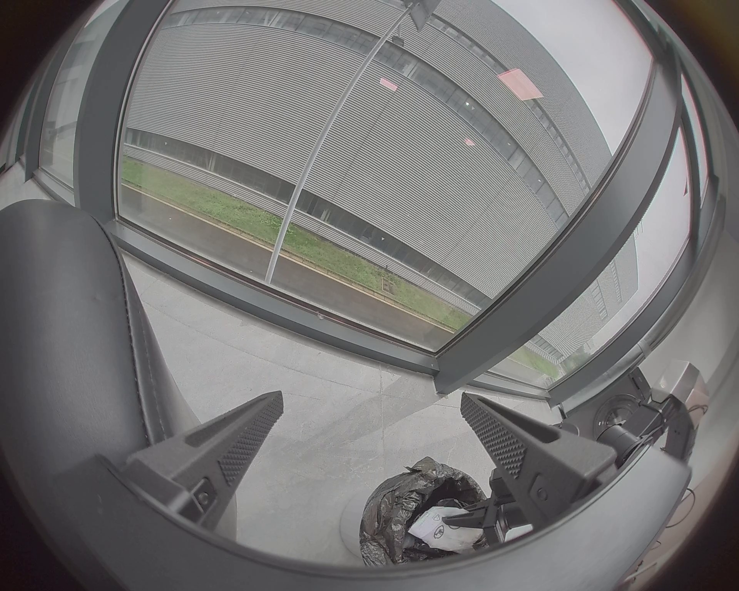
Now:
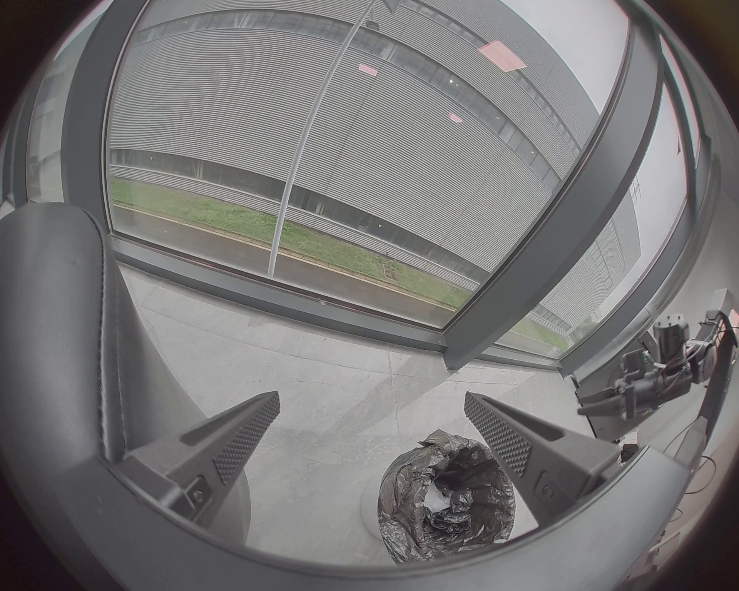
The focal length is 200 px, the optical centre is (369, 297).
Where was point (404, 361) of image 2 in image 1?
[395, 382]
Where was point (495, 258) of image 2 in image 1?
[496, 285]
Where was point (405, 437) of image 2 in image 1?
[390, 458]
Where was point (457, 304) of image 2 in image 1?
[452, 324]
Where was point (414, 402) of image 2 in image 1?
[402, 424]
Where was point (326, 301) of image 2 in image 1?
[324, 315]
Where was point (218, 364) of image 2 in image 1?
[209, 369]
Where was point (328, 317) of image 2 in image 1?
[325, 331]
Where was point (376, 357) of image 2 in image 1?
[369, 376]
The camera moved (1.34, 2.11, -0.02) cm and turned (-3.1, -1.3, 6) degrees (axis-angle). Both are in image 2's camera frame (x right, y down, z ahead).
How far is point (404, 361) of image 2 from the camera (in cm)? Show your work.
Same point in image 1: (395, 382)
Lens distortion: small
Without the rotation = (395, 382) rotated by (3.1, 1.3, -6) degrees = (407, 366)
Shift in y = 366 - 361 = 5 px, too small to triangulate
Depth by eye: about 58.5 cm
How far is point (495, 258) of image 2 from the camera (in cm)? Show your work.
Same point in image 1: (496, 285)
Lens distortion: too large to triangulate
Depth by eye: about 54.7 cm
